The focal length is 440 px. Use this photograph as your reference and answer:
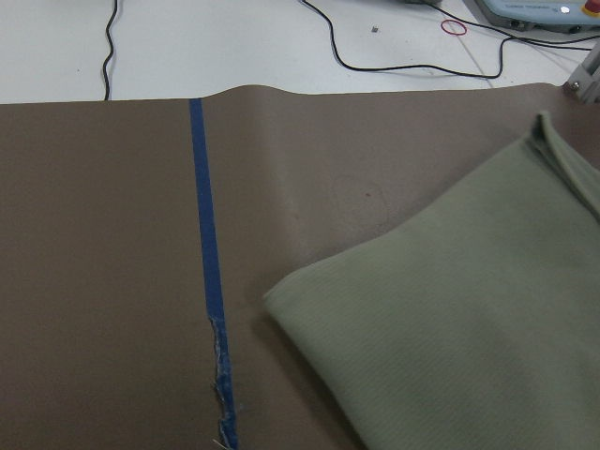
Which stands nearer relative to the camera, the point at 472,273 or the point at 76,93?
the point at 472,273

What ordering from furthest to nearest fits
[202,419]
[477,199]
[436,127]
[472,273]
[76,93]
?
[76,93] → [436,127] → [477,199] → [472,273] → [202,419]

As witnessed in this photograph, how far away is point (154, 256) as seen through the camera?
278 mm

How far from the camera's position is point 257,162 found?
33.3cm

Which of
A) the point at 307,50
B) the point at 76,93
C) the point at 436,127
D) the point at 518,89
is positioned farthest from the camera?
the point at 307,50

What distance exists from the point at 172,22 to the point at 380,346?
0.540m

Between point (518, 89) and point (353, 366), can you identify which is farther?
point (518, 89)

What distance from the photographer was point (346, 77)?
22.90 inches

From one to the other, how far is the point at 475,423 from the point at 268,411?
11.6cm

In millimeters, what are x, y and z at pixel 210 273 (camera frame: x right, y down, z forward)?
(-57, 29, 276)

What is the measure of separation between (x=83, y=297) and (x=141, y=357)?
0.172 ft

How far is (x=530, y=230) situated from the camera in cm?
32.8

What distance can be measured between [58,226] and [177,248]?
0.257 feet

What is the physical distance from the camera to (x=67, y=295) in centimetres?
25.7

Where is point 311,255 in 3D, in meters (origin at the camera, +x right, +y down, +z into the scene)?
(0.008, 0.019, 0.293)

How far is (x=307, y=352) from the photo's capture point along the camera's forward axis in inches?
10.04

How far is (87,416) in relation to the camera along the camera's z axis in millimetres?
222

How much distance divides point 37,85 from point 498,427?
558 millimetres

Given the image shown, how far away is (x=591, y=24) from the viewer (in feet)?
2.321

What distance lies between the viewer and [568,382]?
26.3 centimetres

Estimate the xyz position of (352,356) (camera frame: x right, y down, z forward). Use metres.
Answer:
(0.031, 0.076, 0.256)

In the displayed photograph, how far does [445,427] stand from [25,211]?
0.953 ft

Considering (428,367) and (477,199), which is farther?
(477,199)
